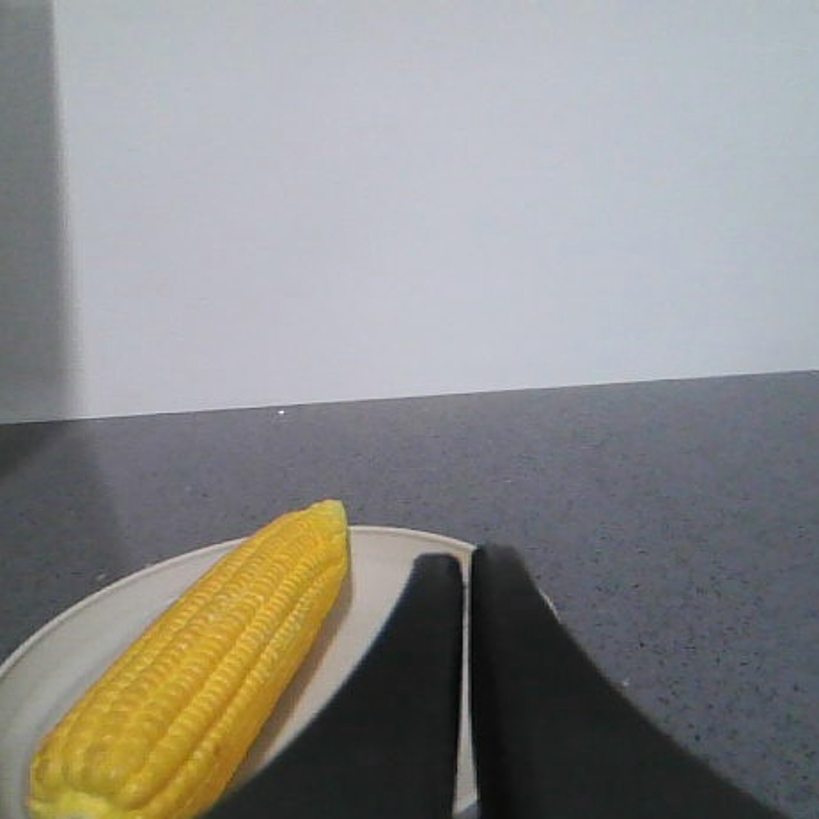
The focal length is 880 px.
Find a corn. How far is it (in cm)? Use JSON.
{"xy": [149, 748], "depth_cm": 23.8}
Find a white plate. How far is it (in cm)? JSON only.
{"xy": [34, 686], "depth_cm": 31.0}
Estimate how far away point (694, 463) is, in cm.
51.4
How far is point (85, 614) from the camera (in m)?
0.348
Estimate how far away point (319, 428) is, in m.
0.612
